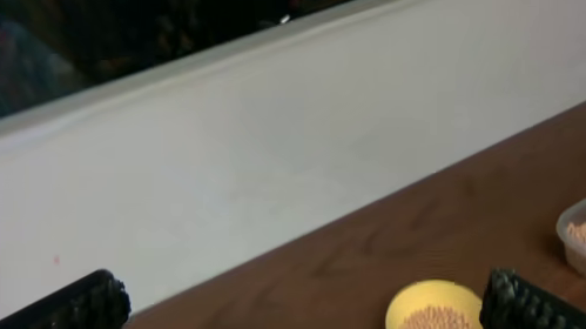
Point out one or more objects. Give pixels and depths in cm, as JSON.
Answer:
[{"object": "white wall", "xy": [280, 148], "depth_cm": 64.9}]

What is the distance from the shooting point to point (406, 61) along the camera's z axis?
26.12 inches

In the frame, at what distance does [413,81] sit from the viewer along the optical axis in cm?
68.6

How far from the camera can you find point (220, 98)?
0.58 metres

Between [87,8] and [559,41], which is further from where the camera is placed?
[559,41]

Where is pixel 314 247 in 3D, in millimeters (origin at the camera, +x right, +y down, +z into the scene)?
(40, 153, 708)

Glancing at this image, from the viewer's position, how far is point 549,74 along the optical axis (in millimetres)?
805

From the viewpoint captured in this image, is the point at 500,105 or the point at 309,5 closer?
the point at 309,5

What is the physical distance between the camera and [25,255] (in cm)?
57.9

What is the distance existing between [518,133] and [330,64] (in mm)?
520

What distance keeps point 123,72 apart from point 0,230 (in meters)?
0.28

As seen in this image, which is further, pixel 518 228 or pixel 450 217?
pixel 450 217

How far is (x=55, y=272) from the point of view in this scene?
0.61 m

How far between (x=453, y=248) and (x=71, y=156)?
1.978 feet

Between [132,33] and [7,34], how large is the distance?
0.14 meters

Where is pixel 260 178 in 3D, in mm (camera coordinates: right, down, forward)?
(-56, 23, 660)

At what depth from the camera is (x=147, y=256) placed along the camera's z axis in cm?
65.1

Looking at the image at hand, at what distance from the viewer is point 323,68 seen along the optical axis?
61.3cm
